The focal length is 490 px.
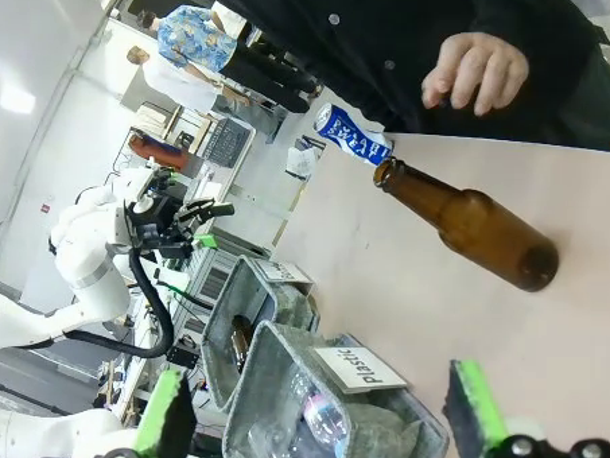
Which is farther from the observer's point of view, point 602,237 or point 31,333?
point 31,333

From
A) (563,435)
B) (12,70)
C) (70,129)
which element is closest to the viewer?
(563,435)

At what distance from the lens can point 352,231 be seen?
78.8cm

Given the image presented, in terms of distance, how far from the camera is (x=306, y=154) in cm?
314.0

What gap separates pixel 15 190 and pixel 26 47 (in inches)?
75.77

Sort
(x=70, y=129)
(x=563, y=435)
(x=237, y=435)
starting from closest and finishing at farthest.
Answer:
1. (x=563, y=435)
2. (x=237, y=435)
3. (x=70, y=129)

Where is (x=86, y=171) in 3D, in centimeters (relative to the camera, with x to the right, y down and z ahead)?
(-257.8, -68.3, 534.0)

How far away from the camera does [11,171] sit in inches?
173.59

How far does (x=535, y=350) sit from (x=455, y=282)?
146 mm

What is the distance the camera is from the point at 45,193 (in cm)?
515.7

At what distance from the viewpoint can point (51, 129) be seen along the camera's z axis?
5.119 m

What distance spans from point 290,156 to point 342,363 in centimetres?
288.3

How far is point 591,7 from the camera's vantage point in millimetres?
1614

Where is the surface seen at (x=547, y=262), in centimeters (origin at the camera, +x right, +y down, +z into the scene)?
(21.6, 2.9, 39.6)

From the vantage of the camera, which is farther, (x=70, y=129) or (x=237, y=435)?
(x=70, y=129)

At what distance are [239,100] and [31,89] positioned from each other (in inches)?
79.68

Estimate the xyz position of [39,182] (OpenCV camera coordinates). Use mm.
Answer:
(-3115, -556, 5121)

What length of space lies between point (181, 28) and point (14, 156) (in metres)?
2.155

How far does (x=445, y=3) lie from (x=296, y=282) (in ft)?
1.668

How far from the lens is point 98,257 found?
0.820 meters

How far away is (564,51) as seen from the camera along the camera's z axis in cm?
60.5

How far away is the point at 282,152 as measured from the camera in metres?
4.125
